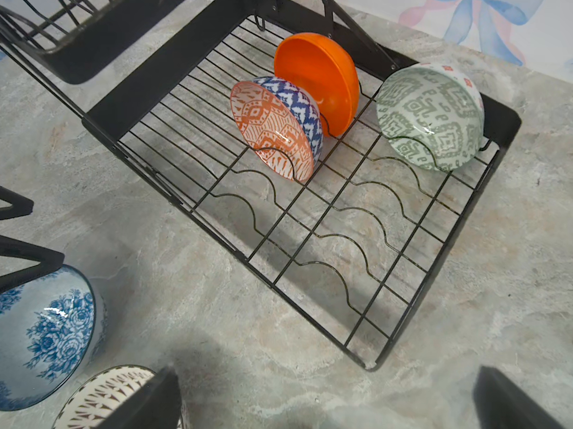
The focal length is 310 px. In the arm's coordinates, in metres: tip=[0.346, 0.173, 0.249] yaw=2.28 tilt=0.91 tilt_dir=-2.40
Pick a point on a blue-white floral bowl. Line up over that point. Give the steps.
Blue-white floral bowl: pixel (38, 332)
Going straight down, the gripper lands at: (337, 369)
Gap right in the image ≈ -0.308 m
Gap up in the image ≈ 0.035 m
Image right, in the arm's axes = (cos(yaw), sin(yaw)) = (cos(2.28), sin(2.28)) = (-0.651, 0.759)
Image up, in the arm's axes = (-sin(yaw), cos(yaw)) = (-0.759, -0.651)
Move = gap right * image right + gap up * image up = -0.308 * (-0.651, 0.759) + 0.035 * (-0.759, -0.651) = (0.174, -0.257) m
New position = tip + move = (0.346, 0.173) + (0.174, -0.257) = (0.520, -0.084) m
Distance to move = sqrt(0.174^2 + (-0.257)^2) = 0.310 m
Lined up to begin with (within 0.02 m)? 0.310 >= 0.02, so no
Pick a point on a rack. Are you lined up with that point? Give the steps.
Rack: pixel (347, 238)
Going straight down, the gripper lands at: (337, 369)
Gap right in the image ≈ 0.014 m
Gap up in the image ≈ 0.122 m
Image right, in the arm's axes = (cos(yaw), sin(yaw)) = (cos(2.28), sin(2.28)) = (-0.651, 0.759)
Image up, in the arm's axes = (-sin(yaw), cos(yaw)) = (-0.759, -0.651)
Move = gap right * image right + gap up * image up = 0.014 * (-0.651, 0.759) + 0.122 * (-0.759, -0.651) = (-0.102, -0.069) m
New position = tip + move = (0.346, 0.173) + (-0.102, -0.069) = (0.244, 0.104) m
Distance to move = sqrt((-0.102)^2 + (-0.069)^2) = 0.123 m
Lined up (within 0.02 m)? 0.123 >= 0.02, so no
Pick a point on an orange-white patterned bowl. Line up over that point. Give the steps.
Orange-white patterned bowl: pixel (282, 141)
Going straight down, the gripper lands at: (337, 369)
Gap right in the image ≈ -0.061 m
Gap up in the image ≈ 0.239 m
Image right, in the arm's axes = (cos(yaw), sin(yaw)) = (cos(2.28), sin(2.28)) = (-0.651, 0.759)
Image up, in the arm's axes = (-sin(yaw), cos(yaw)) = (-0.759, -0.651)
Move = gap right * image right + gap up * image up = -0.061 * (-0.651, 0.759) + 0.239 * (-0.759, -0.651) = (-0.142, -0.202) m
New position = tip + move = (0.346, 0.173) + (-0.142, -0.202) = (0.204, -0.029) m
Distance to move = sqrt((-0.142)^2 + (-0.202)^2) = 0.247 m
Lined up to begin with (within 0.02 m)? 0.247 >= 0.02, so no
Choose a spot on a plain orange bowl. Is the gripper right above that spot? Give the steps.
Plain orange bowl: pixel (313, 62)
Going straight down, the gripper lands at: (337, 369)
Gap right in the image ≈ -0.018 m
Gap up in the image ≈ 0.289 m
Image right, in the arm's axes = (cos(yaw), sin(yaw)) = (cos(2.28), sin(2.28)) = (-0.651, 0.759)
Image up, in the arm's axes = (-sin(yaw), cos(yaw)) = (-0.759, -0.651)
Move = gap right * image right + gap up * image up = -0.018 * (-0.651, 0.759) + 0.289 * (-0.759, -0.651) = (-0.208, -0.202) m
New position = tip + move = (0.346, 0.173) + (-0.208, -0.202) = (0.138, -0.029) m
Distance to move = sqrt((-0.208)^2 + (-0.202)^2) = 0.290 m
Lined up (within 0.02 m)? 0.290 >= 0.02, so no
